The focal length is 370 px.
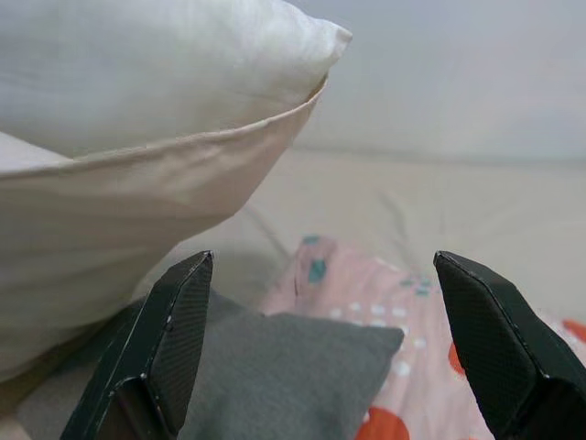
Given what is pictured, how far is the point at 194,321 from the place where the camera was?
0.091 m

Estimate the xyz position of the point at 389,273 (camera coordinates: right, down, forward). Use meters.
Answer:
(0.117, 0.072, 0.463)

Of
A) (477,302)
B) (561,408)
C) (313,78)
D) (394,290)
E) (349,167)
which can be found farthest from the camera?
(349,167)

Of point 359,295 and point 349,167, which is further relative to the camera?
point 349,167

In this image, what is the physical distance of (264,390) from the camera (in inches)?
11.18

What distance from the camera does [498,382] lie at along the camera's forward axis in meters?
0.078

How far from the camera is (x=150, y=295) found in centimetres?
8.5

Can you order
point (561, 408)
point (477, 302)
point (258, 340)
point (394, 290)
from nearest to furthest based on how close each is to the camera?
point (561, 408) → point (477, 302) → point (258, 340) → point (394, 290)

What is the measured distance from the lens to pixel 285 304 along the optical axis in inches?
20.51

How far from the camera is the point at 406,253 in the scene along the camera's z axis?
65.2 cm

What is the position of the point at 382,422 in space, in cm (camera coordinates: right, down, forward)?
(7.3, 17.4, 31.3)

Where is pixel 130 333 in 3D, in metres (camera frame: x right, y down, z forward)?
(-0.034, 0.024, 0.076)

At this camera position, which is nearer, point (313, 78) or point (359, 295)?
point (313, 78)

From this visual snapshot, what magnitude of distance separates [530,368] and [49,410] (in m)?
0.467

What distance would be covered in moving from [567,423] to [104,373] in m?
0.084

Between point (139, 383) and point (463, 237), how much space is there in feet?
2.267

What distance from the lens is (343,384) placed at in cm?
28.5

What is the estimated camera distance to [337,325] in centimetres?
33.0

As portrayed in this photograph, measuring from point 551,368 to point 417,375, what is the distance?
296 mm

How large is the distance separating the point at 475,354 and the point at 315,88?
207 millimetres

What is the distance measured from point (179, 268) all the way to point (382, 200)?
712 millimetres

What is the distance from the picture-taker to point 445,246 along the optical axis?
661 millimetres

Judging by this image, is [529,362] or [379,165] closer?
[529,362]
